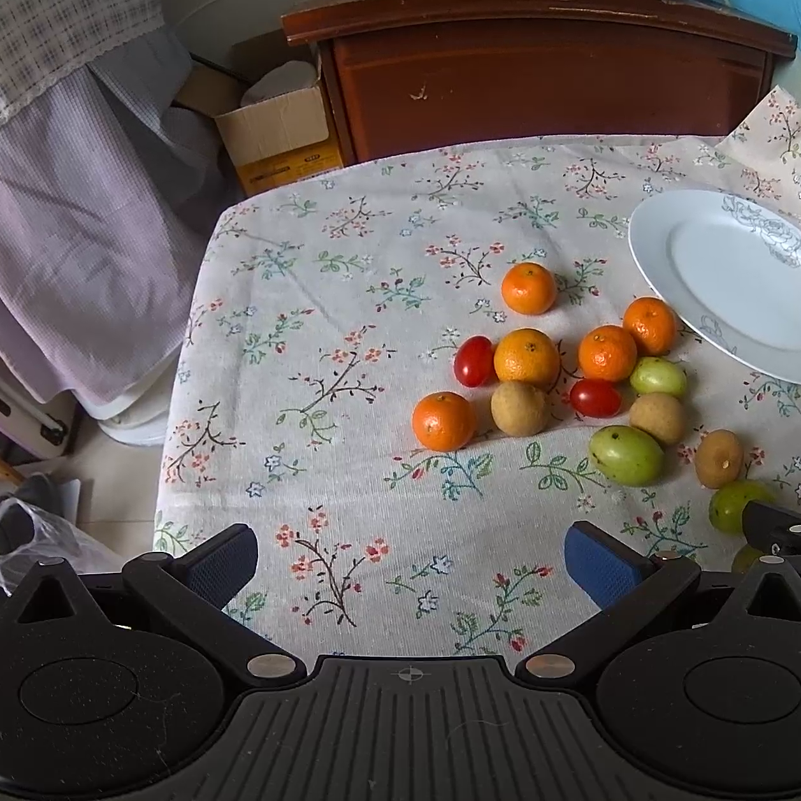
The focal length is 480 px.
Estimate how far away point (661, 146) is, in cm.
37.6
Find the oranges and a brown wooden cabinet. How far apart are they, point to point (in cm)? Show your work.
Oranges: pixel (443, 420), depth ≈ 21.8 cm
Brown wooden cabinet: pixel (539, 69), depth ≈ 32.1 cm
Gap across the image ≈ 31.5 cm
Depth gap = 32.1 − 21.8 = 10.3 cm
Straight-line distance = √(gap across the image² + depth gap²) = √(31.5² + 10.3²) = 33.1 cm
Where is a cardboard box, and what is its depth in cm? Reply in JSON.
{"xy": [278, 132], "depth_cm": 45.4}
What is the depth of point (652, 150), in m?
0.378
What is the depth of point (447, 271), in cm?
31.0
